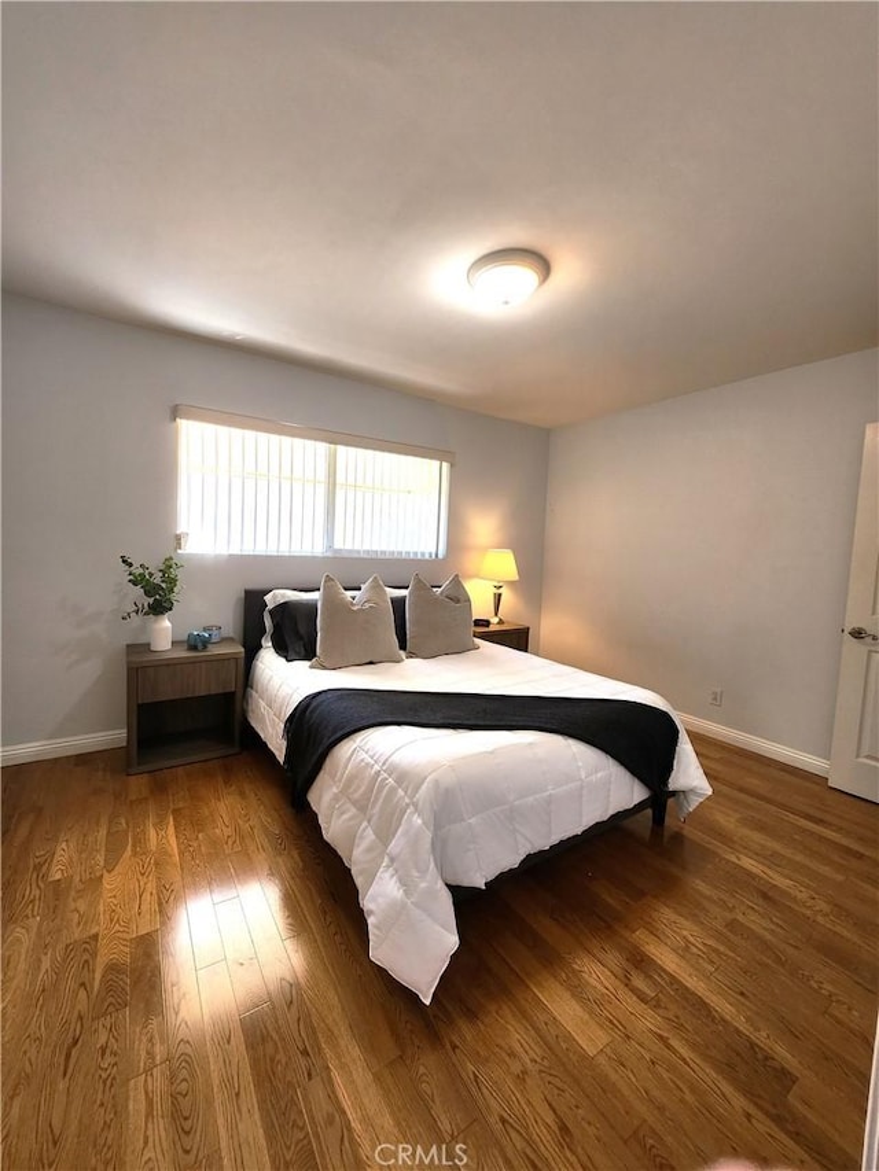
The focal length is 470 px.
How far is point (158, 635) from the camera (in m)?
2.598
